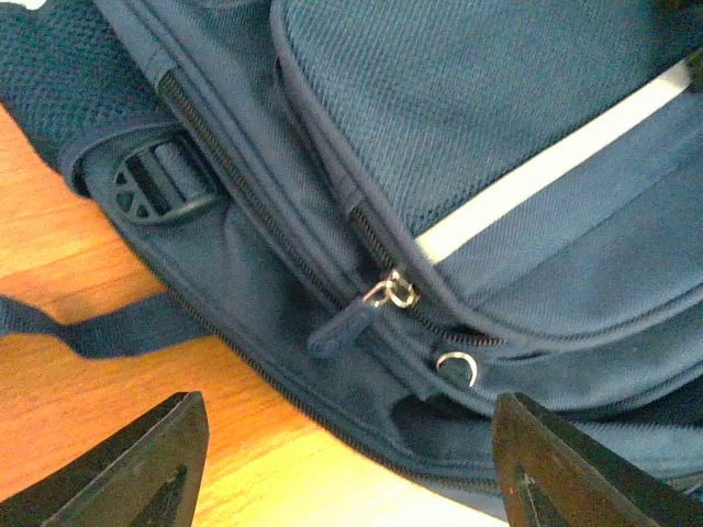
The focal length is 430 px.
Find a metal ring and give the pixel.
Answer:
(456, 368)

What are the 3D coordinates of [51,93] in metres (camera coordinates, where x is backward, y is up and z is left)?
(-0.165, 0.067, 0.115)

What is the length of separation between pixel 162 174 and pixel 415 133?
0.104m

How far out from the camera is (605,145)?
0.468 ft

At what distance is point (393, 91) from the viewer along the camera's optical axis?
5.06 inches

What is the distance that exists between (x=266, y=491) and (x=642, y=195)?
183 millimetres

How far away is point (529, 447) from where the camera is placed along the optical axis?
0.245ft

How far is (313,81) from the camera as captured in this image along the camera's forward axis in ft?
0.409

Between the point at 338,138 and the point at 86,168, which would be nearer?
the point at 338,138

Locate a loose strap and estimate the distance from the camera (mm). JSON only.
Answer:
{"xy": [99, 329], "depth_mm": 180}

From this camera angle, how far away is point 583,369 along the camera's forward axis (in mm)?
159

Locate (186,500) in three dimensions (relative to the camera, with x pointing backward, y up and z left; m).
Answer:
(-0.084, -0.046, 0.032)

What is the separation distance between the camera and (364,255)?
0.147 m

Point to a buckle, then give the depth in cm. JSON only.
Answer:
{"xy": [154, 187], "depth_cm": 17.0}

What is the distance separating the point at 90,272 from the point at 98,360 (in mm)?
39

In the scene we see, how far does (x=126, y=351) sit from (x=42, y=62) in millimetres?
121

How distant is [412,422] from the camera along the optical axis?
15.6cm

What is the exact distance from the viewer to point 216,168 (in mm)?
167

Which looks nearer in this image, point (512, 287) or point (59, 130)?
point (512, 287)
